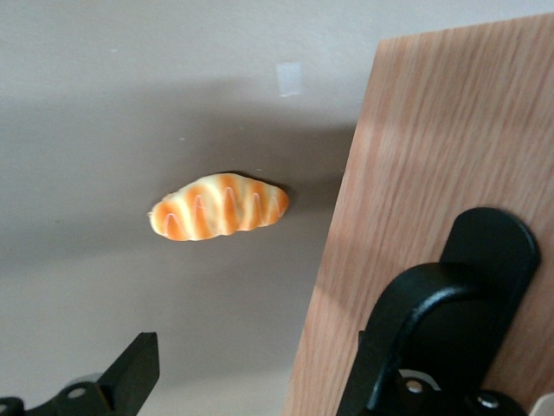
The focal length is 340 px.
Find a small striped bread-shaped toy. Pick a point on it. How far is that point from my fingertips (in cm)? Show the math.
Where the fingertips would meet: pixel (254, 320), depth ≈ 16.3 cm
Small striped bread-shaped toy: pixel (222, 204), depth ≈ 31.4 cm
Ahead = object depth − fingertip depth = 31.4 − 16.3 = 15.1 cm
Right of the fingertips ≈ -4.2 cm
Down from the fingertips ≈ -6.1 cm
Total distance = √(ahead² + right² + down²) = √(15.1² + (-4.2)² + (-6.1)²) = 16.8 cm
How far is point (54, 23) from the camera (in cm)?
25.9
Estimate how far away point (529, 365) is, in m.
0.097
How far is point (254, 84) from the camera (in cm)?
32.0
